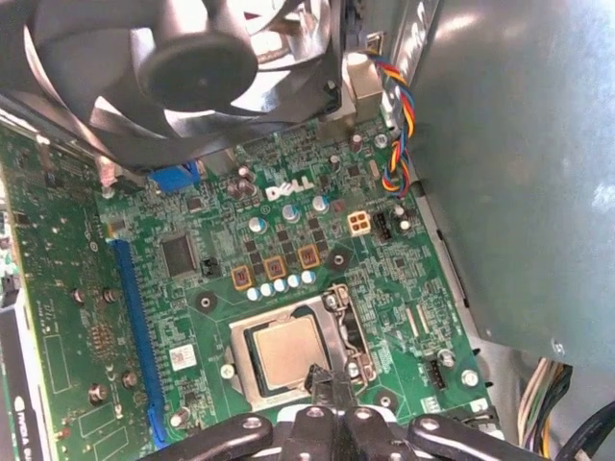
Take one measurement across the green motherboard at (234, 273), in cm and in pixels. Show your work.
True size ≈ 18.4 cm
Edges: (28, 299), (433, 249)
Size in pixels = sqrt((433 - 28)^2 + (299 - 249)^2) = 408 px
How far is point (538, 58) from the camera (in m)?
0.095
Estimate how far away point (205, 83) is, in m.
0.121
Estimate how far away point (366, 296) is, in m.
0.202
